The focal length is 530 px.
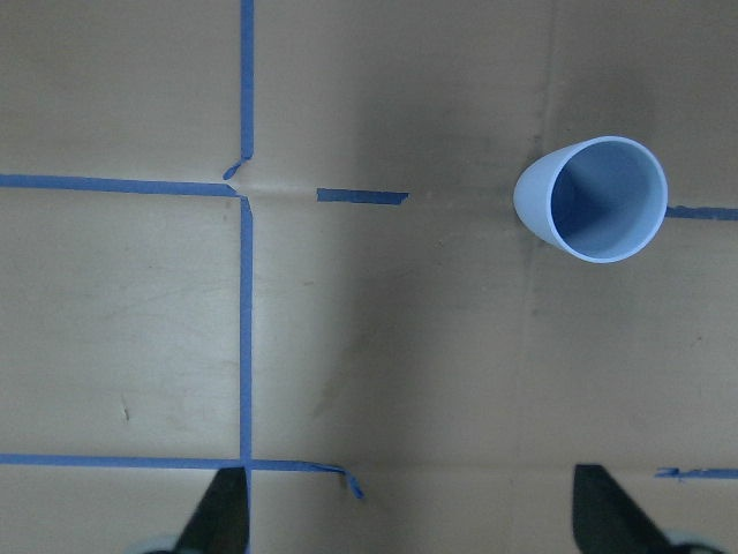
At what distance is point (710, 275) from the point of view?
0.456 m

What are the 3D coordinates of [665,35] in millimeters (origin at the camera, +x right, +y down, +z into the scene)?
(230, -190, 418)

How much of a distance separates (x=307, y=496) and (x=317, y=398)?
0.310 feet

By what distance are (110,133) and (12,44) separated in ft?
0.309

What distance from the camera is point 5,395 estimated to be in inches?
17.81

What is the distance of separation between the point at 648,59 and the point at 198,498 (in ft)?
1.736

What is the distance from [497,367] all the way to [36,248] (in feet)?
1.297

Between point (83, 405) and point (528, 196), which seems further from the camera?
point (83, 405)

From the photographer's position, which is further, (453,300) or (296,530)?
(296,530)

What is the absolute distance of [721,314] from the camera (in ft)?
1.519

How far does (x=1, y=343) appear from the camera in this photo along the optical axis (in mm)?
444

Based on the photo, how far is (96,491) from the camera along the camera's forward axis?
0.472 m

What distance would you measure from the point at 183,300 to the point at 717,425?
1.592 feet

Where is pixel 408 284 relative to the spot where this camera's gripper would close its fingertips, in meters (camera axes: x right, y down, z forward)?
(0.017, -0.052, 0.287)

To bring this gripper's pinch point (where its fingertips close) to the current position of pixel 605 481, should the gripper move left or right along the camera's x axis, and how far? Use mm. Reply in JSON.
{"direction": "right", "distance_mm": 46}

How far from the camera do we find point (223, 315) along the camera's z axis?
1.465 feet

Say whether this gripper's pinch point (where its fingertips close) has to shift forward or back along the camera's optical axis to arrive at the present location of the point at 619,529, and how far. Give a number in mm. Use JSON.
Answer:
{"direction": "back", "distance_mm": 43}

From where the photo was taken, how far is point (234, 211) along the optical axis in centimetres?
43.1

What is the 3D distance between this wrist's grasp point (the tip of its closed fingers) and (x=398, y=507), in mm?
359

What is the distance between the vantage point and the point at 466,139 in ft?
1.401

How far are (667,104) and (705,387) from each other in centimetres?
24.9

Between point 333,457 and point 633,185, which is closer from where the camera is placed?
point 633,185

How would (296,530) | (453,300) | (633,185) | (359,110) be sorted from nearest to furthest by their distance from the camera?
(633,185) < (359,110) < (453,300) < (296,530)

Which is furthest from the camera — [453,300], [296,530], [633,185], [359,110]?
[296,530]

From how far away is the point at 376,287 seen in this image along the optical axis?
44.7cm

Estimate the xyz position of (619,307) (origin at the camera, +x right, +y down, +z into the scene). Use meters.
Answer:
(0.211, 0.027, 0.458)

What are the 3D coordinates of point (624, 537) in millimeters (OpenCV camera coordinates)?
(54, 57, 115)
